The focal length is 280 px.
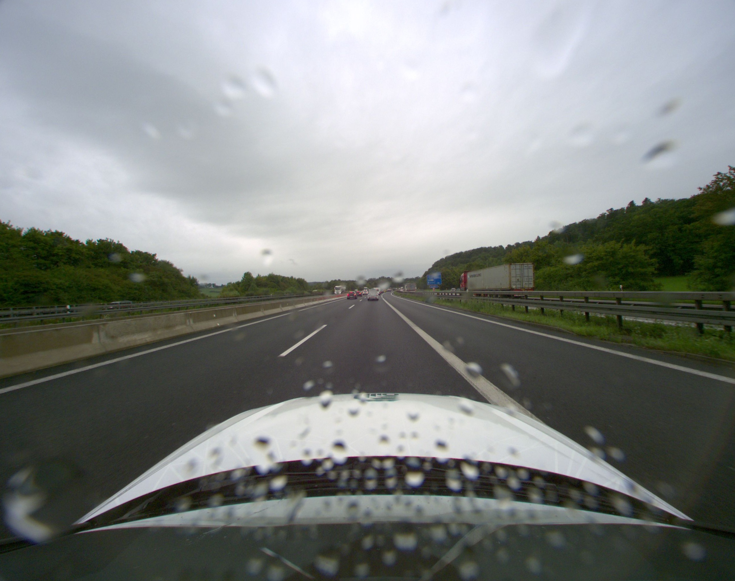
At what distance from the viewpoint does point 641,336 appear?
8.22 meters

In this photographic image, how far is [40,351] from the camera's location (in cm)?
597

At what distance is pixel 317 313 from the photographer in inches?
764

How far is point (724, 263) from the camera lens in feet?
62.2

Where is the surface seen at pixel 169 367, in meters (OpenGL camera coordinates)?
(-4.24, -1.61, -5.74)

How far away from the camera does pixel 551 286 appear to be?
37.8 metres

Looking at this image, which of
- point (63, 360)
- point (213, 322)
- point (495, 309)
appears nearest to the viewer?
point (63, 360)

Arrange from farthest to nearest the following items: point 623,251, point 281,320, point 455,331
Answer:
point 623,251
point 281,320
point 455,331

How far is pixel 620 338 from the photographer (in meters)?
7.76

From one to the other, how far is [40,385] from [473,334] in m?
10.2

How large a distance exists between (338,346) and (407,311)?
13.0 metres

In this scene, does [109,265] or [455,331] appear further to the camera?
[109,265]

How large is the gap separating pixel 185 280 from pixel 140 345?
73902mm

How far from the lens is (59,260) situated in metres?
43.8

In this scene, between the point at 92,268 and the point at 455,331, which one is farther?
the point at 92,268

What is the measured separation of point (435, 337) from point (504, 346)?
7.03ft

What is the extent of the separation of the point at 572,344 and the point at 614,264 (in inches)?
1276

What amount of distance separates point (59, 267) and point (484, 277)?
212 ft

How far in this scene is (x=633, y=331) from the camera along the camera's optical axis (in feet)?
28.4

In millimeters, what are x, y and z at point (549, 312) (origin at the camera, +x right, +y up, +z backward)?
(8582, -1112, -13372)

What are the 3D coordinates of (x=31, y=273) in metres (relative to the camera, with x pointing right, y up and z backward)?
(-45.52, 1.99, -36.72)

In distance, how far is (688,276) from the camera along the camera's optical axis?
21.6 m

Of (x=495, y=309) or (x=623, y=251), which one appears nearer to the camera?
(x=495, y=309)
